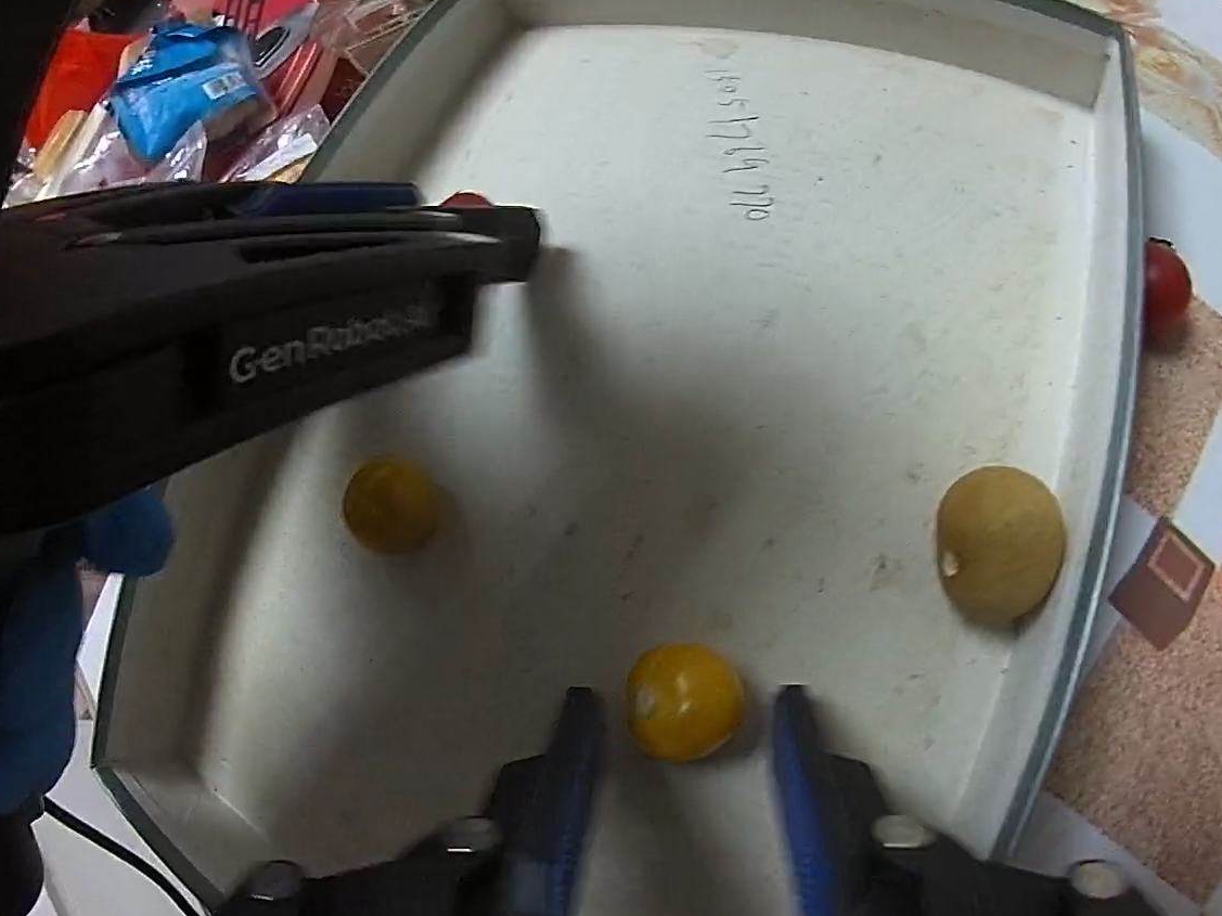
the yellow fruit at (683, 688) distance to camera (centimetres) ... 11.6
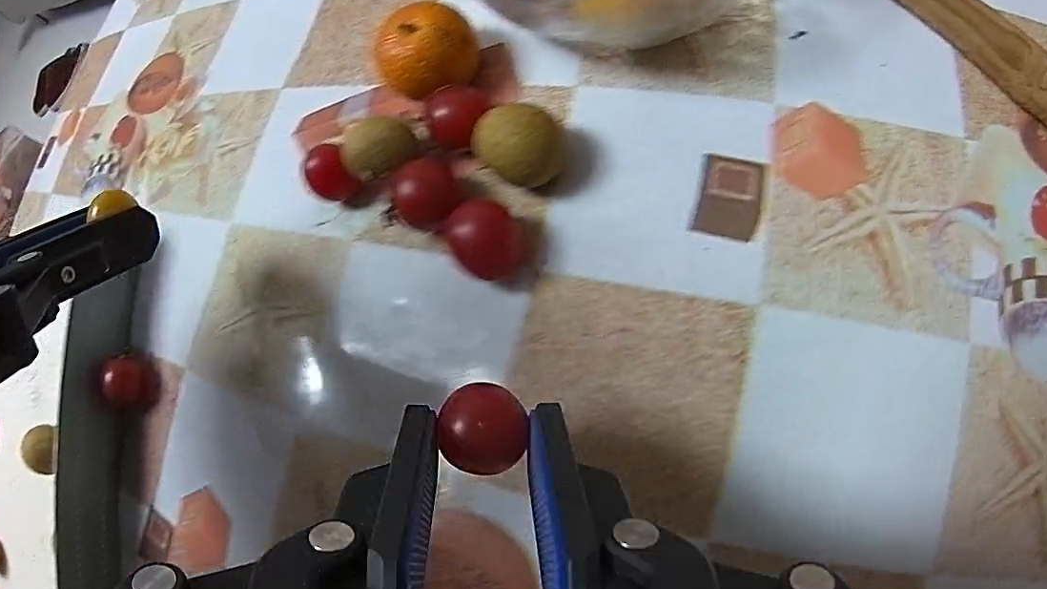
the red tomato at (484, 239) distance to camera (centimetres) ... 16.2
